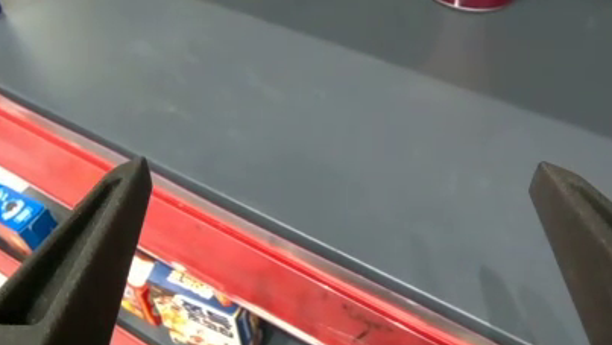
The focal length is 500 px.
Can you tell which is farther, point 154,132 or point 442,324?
point 154,132

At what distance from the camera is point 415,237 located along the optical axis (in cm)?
25.4

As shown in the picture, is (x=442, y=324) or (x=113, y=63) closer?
(x=442, y=324)

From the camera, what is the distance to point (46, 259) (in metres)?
0.087

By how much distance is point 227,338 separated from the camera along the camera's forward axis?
1.841ft

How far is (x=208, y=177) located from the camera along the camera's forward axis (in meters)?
0.278

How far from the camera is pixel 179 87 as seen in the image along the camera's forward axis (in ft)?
1.063

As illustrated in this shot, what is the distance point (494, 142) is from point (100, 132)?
9.33 inches

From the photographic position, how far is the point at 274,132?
29.9cm

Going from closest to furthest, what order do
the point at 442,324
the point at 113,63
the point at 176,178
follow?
the point at 442,324, the point at 176,178, the point at 113,63

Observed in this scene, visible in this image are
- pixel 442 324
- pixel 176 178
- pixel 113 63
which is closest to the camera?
pixel 442 324

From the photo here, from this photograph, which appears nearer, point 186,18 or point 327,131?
point 327,131

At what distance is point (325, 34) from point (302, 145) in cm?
11.0

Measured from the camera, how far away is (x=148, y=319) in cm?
63.8

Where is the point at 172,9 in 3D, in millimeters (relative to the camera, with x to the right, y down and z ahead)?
(-101, -123, 380)

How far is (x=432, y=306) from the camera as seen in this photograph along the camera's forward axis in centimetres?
23.3

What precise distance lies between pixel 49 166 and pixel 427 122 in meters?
0.253

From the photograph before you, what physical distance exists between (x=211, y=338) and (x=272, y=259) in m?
0.355

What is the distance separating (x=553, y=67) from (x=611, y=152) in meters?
0.079

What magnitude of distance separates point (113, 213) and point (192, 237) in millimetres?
199

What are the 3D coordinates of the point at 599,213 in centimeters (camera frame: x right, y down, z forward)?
(6.1, 0.9, 10.2)

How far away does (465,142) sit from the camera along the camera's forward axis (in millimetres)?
299

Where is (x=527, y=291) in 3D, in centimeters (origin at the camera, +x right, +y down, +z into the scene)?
(10.7, 5.8, 23.8)
